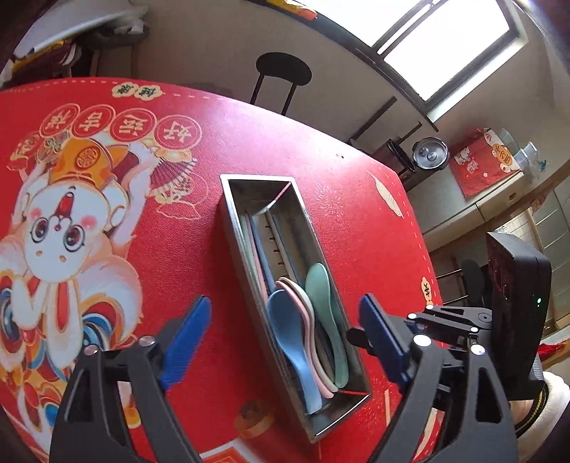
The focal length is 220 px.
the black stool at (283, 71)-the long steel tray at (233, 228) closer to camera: The long steel tray.
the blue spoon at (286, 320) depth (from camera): 203 millimeters.
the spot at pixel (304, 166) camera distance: 367 millimeters.
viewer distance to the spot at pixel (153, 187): 214 millimeters.
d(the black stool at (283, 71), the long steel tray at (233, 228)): 788 millimeters.
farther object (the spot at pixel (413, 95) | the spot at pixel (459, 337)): The spot at pixel (413, 95).
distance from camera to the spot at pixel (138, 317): 155 millimeters.
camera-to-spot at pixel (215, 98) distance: 337 millimeters.
